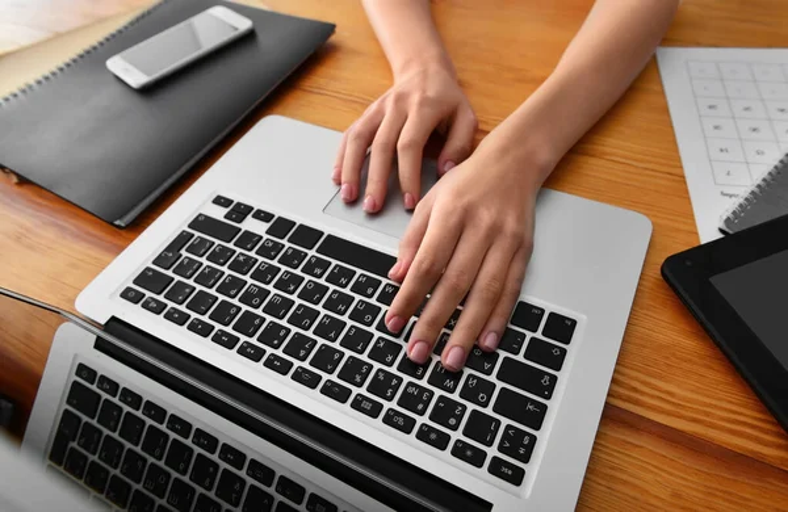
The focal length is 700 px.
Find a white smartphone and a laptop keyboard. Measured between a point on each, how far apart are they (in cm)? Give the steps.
White smartphone: at (177, 46), depth: about 57.5 cm
Laptop keyboard: at (348, 338), depth: about 40.6 cm
Difference in the image plane: about 26.7 cm
Depth difference = 57.5 - 40.6 = 16.9 cm
Distance = sqrt(difference in the image plane^2 + depth difference^2) = sqrt(26.7^2 + 16.9^2) = 31.6 cm
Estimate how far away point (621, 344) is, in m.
0.401
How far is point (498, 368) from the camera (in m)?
0.390
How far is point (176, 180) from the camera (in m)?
0.503
